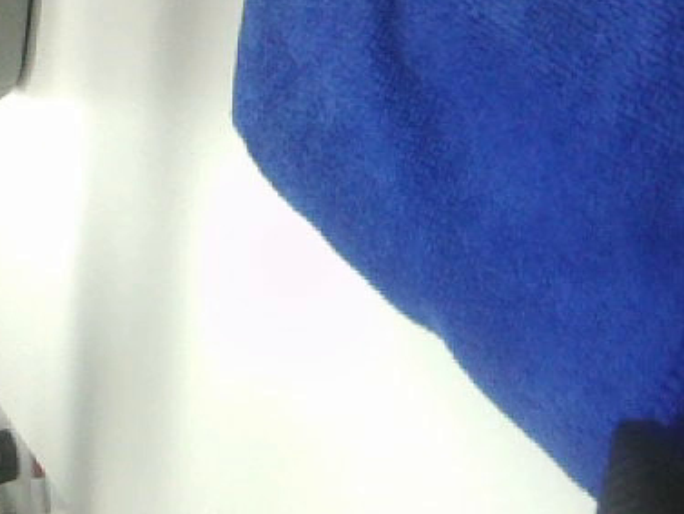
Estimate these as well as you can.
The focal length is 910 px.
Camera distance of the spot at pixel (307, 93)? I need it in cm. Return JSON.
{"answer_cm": 21.4}
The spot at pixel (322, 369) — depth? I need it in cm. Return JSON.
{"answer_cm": 30.1}
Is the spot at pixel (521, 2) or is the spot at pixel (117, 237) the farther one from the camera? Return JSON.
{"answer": "spot at pixel (117, 237)"}
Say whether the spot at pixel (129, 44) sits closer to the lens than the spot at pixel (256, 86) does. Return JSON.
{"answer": false}
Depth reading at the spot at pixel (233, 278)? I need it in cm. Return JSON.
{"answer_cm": 33.7}
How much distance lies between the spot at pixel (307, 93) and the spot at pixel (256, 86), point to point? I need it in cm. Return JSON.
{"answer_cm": 1.7}
